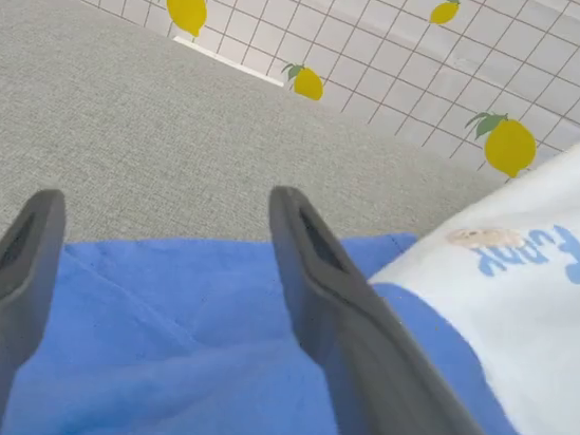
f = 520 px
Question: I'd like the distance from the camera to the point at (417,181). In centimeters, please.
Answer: 38.9 cm

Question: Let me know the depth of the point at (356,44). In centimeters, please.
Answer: 89.4 cm

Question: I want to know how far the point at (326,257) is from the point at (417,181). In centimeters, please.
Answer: 30.3 cm

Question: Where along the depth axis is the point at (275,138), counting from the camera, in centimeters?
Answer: 35.3 cm

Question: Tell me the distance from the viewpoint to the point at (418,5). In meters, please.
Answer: 0.845 m

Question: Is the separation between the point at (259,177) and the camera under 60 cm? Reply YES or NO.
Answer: YES

